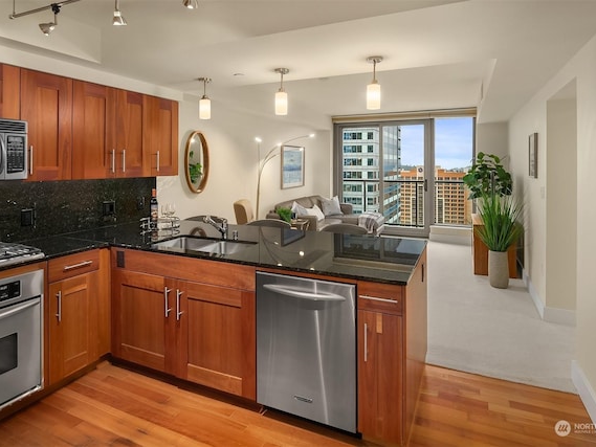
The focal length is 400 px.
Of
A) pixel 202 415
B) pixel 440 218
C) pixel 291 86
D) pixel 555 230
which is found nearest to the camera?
pixel 202 415

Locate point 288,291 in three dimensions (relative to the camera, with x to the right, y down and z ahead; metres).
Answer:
(-0.05, 0.37, 2.21)

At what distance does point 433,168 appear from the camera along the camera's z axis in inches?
338

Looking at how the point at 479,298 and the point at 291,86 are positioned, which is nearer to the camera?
the point at 479,298

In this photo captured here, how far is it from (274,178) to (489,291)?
4.00m

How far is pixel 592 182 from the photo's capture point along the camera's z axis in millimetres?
2422

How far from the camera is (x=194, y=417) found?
7.72 ft

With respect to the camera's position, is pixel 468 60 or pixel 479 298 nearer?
pixel 468 60

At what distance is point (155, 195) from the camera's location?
160 inches

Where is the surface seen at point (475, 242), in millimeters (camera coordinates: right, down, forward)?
(2459, 262, 5617)

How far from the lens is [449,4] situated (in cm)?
199

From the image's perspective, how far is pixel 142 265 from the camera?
8.91 ft

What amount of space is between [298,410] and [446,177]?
7303 mm

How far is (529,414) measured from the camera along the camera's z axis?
2.36 m

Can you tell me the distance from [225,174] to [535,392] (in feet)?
14.4

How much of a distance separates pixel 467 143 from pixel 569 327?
5.32 m

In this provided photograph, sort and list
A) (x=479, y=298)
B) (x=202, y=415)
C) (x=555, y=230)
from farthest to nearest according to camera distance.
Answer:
1. (x=479, y=298)
2. (x=555, y=230)
3. (x=202, y=415)

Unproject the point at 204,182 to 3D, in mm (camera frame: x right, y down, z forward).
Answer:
(-1190, -521, 5151)

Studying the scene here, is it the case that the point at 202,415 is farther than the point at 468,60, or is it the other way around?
the point at 468,60

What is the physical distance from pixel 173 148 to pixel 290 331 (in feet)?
8.00

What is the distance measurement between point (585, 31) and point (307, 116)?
5820mm

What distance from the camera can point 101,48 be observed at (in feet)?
9.79

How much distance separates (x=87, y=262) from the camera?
2.71 metres
